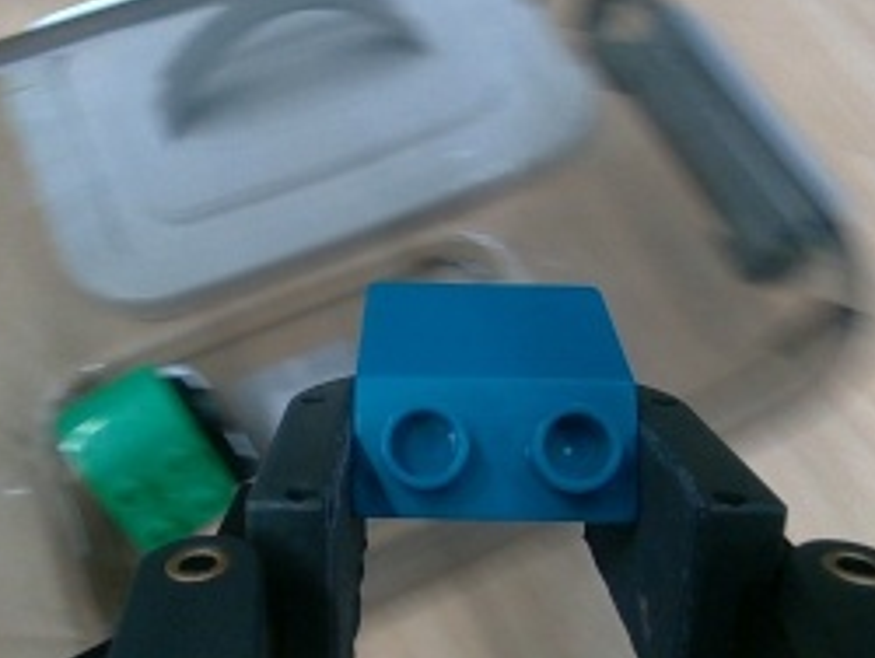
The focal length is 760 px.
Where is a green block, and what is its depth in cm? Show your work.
Location: (141, 453)
Edges: (92, 494), (197, 424)
Span in the image = √((197 - 92)² + (494 - 424)²) = 126 px
True span ≈ 3.7 cm
Distance from the camera = focal length · true span / span in the image = 760 · 3.7 / 126 = 22.3 cm
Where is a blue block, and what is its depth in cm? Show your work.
Location: (495, 390)
Edges: (355, 402), (635, 402)
Span in the image = 635 - 355 = 280 px
True span ≈ 3.4 cm
Distance from the camera = focal length · true span / span in the image = 760 · 3.4 / 280 = 9.2 cm
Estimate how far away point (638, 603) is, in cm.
8.9
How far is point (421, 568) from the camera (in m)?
0.269
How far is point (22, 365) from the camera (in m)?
0.296
